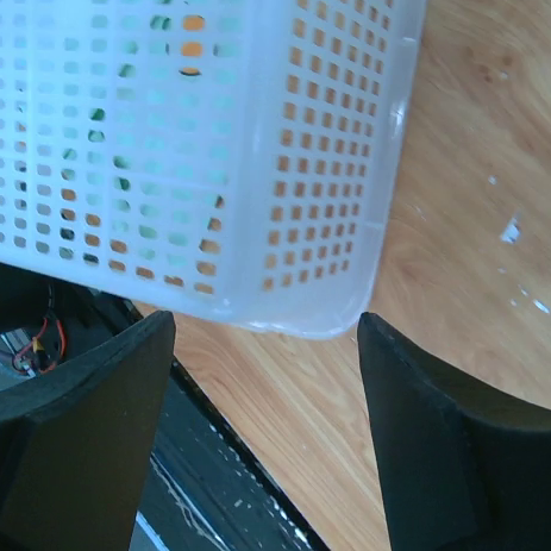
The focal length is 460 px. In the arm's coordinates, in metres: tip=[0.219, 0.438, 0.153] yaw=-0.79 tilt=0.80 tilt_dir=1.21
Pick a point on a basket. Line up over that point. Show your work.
Basket: pixel (101, 104)
Going straight down, the gripper lands at: (359, 265)
Gap right in the image ≈ -0.089 m
Gap up in the image ≈ 0.078 m
Image right, in the arm's axes = (cos(yaw), sin(yaw)) = (cos(-0.79), sin(-0.79)) = (0.704, -0.710)
Image up, in the arm's axes = (-sin(yaw), cos(yaw)) = (0.710, 0.704)
Move = gap right × image right + gap up × image up = -0.089 × (0.704, -0.710) + 0.078 × (0.710, 0.704) = (-0.007, 0.118) m
Target = tip + move = (0.219, 0.438) + (-0.007, 0.118) = (0.212, 0.556) m
Length of the move = √((-0.007)² + 0.118²) = 0.118 m
Lined up before the move (within 0.02 m)? 0.118 ≥ 0.02, so no
